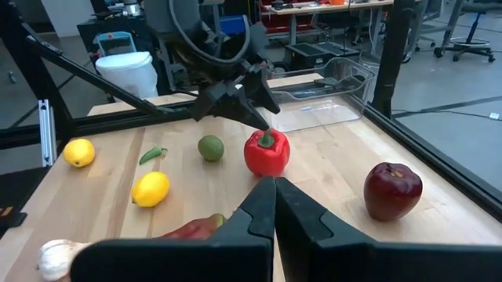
In image coordinates, is the apple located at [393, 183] located right or left of the green lime?
(a) left (b) right

(b) right

Seen from the camera, does the green lime appear farther or closer than the apple?
(a) closer (b) farther

(b) farther

Going by the photo, to move the apple to where the lemon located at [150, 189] is, would you go right or left?
(a) right (b) left

(b) left

Given that the apple won't move, must the red pepper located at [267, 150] go left or right to reach it?
(a) right (b) left

(a) right

Is 500 mm of forward travel enough to carry the fingertips beyond the point where they line up with the lemon?
(a) Yes (b) No

(a) Yes

Is 650 mm of forward travel enough to carry the fingertips beyond the point where they line up with the red pepper?
(a) Yes (b) No

(a) Yes

